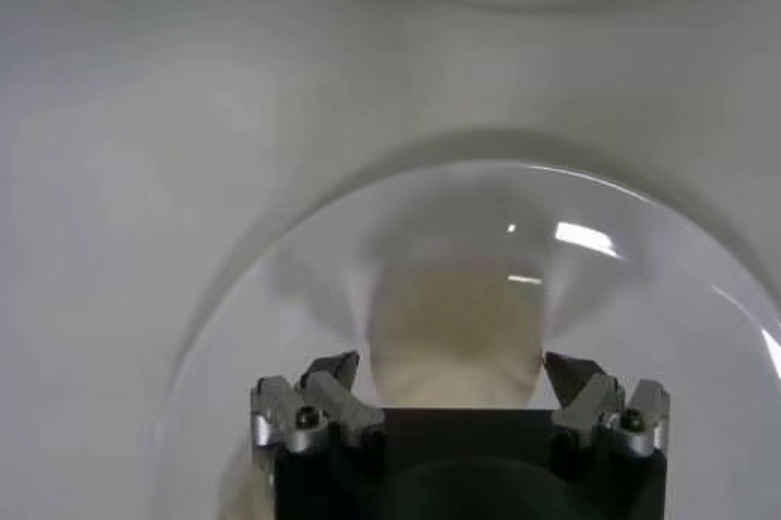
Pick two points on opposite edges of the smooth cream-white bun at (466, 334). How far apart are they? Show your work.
Real span ≈ 8.6 cm
Endpoints: (368, 334), (543, 334)
Apparent span = 543 − 368 = 175 px
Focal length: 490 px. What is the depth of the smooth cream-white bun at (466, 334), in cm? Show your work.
Distance = focal length × real span ÷ apparent span = 490 × 8.6 ÷ 175 = 24.1 cm
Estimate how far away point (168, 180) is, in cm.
24.8
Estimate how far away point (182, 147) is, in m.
0.249
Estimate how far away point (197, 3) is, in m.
0.254
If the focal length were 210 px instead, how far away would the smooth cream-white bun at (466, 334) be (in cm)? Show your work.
Distance = focal length × real span ÷ apparent span = 210 × 8.6 ÷ 175 = 10.3 cm
